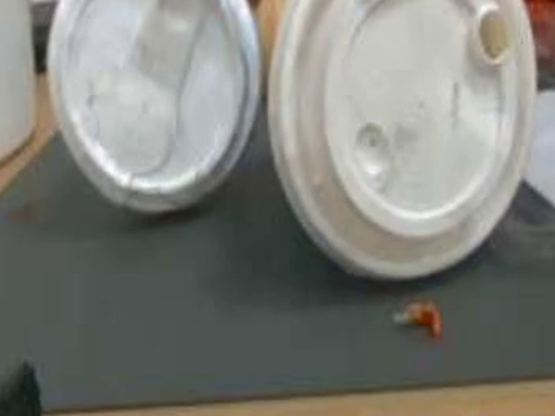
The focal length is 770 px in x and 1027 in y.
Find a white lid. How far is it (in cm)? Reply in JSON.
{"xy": [156, 42], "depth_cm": 30.3}
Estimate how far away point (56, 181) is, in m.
0.392
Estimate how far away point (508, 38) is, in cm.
23.7
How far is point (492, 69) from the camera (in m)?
0.239
